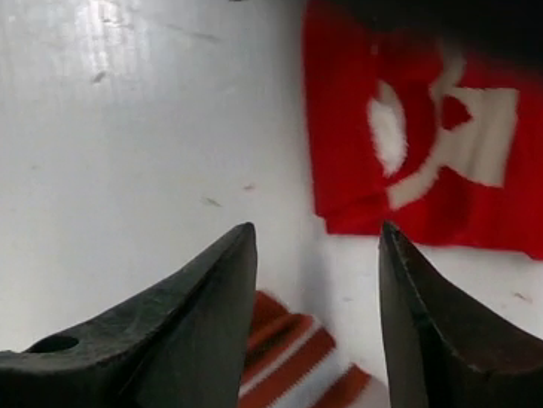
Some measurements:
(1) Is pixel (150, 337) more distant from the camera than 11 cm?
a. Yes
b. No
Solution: b.
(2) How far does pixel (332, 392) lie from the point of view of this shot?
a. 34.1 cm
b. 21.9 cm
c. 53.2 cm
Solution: b.
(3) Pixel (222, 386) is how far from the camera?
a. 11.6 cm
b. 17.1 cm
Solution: a.
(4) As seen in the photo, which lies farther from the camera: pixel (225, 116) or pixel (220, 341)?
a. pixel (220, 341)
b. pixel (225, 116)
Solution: b.
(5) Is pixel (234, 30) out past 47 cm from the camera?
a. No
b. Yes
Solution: a.
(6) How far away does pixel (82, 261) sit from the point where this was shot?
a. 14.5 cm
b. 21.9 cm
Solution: b.
